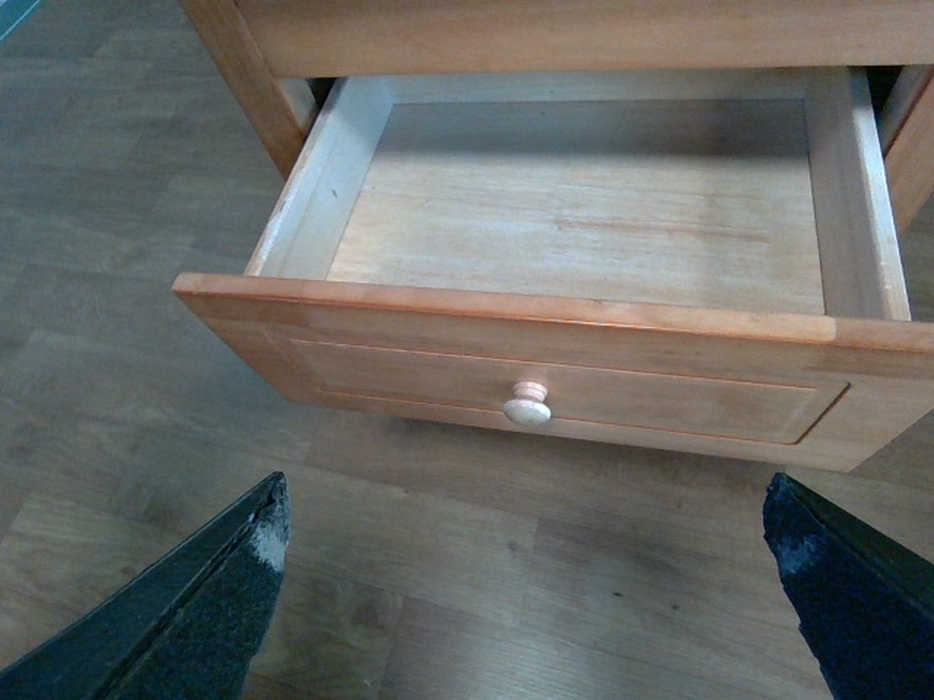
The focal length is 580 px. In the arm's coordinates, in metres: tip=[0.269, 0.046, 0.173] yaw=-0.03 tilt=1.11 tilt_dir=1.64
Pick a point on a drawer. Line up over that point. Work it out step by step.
Drawer: at (584, 220)
Spot straight below the gripper: (579, 687)
Gap right in the image ≈ 0.036 m
Gap up in the image ≈ 0.267 m
Image right, in the arm's axes = (cos(yaw), sin(yaw)) = (cos(-0.03), sin(-0.03)) = (1.000, -0.030)
Image up, in the arm's axes = (-sin(yaw), cos(yaw)) = (0.030, 1.000)
Move = gap right × image right + gap up × image up = 0.036 × (1.000, -0.030) + 0.267 × (0.030, 1.000) = (0.044, 0.266) m
Goal = tip + move = (0.269, 0.046) + (0.044, 0.266) = (0.313, 0.312) m
Length of the move = √(0.044² + 0.266²) = 0.270 m
Lined up before the move (within 0.02 m)? 0.270 ≥ 0.02, so no
